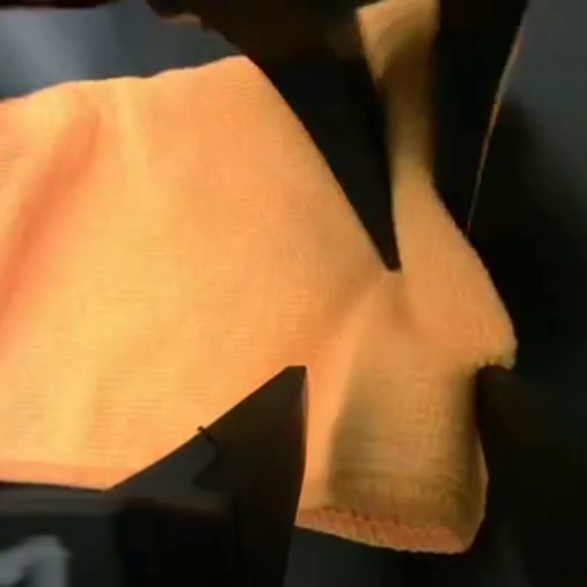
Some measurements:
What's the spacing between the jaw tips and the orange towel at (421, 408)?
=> 0.011 metres.
